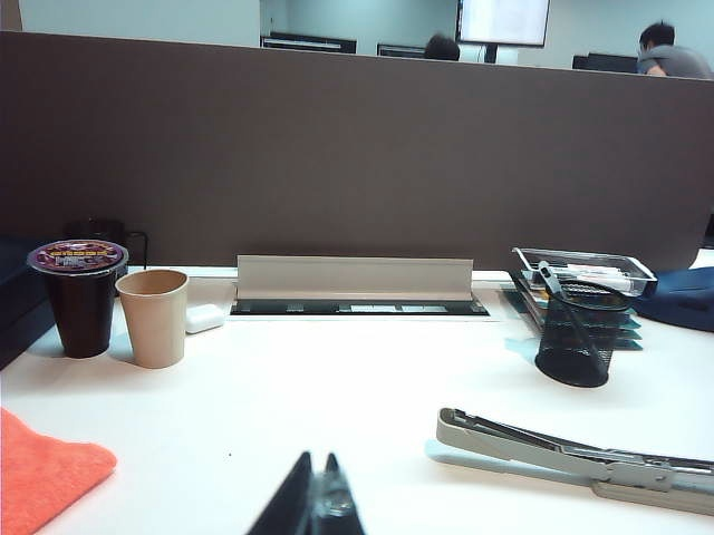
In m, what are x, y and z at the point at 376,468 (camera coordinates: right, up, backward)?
(0.008, -0.170, -0.432)

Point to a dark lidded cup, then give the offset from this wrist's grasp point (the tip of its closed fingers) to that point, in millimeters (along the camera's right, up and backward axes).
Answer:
(79,295), offset (-287, 10, -431)

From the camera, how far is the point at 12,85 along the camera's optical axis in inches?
26.09

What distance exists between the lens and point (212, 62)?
0.682 m

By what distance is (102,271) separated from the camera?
1.717ft

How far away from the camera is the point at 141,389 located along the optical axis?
0.520 m

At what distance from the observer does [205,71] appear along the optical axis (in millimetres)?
685

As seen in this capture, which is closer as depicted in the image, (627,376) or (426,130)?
(627,376)

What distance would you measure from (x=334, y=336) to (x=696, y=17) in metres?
4.325

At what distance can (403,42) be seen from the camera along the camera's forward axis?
411.5 cm

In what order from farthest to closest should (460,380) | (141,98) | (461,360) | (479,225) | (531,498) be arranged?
(479,225) → (141,98) → (461,360) → (460,380) → (531,498)

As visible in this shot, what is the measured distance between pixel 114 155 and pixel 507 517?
661 millimetres

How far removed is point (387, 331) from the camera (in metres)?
0.672

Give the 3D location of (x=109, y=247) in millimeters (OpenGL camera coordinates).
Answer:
(-287, 23, -569)

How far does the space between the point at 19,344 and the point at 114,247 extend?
0.484 ft

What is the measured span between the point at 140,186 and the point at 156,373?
31.2 cm

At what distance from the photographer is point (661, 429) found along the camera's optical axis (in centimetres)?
50.9

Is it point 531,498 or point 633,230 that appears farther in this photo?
point 633,230
